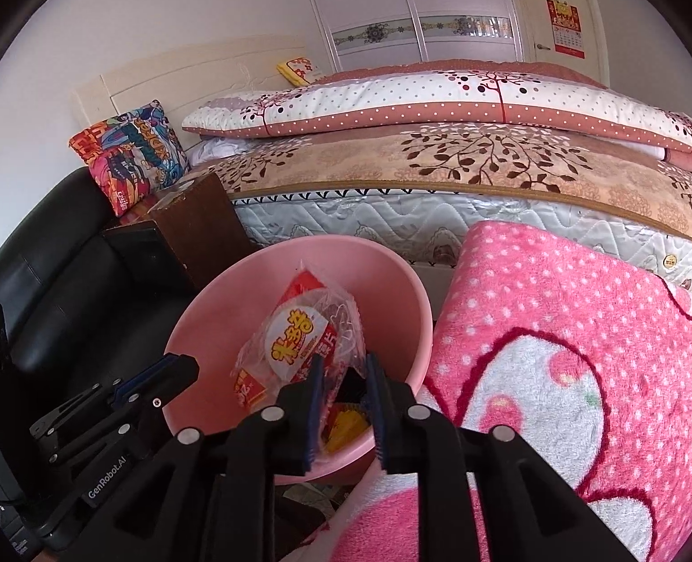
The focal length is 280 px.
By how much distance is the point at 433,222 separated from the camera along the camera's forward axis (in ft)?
1.55

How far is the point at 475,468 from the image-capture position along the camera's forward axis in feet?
0.21

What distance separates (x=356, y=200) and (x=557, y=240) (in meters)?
0.36

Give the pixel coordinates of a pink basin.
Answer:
[223, 311]

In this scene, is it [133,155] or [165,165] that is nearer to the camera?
[133,155]

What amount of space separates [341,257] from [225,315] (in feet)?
0.44

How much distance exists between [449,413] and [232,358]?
0.734 feet

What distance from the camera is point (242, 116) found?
0.69 meters

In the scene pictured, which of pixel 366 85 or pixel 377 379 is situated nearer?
pixel 377 379

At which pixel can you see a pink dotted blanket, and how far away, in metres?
[575,347], 0.148 metres

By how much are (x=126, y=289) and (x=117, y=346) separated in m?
0.25

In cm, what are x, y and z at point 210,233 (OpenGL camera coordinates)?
(-28.3, 10.2, -52.9)

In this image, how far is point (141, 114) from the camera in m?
0.65

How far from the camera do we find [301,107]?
0.63 meters

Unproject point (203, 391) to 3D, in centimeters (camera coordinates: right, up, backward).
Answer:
(-13.3, -10.2, -22.0)

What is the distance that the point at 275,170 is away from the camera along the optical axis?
57.3cm

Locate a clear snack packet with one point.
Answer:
[300,342]

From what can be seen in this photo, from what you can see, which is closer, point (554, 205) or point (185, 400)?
point (185, 400)

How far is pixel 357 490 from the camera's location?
0.13 m

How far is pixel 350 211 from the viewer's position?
0.52m
